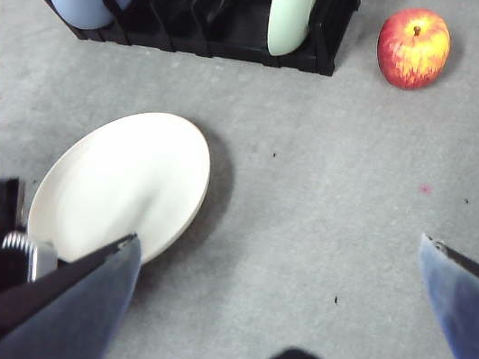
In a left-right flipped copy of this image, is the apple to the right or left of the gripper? Left
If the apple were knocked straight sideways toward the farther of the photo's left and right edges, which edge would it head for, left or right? Left
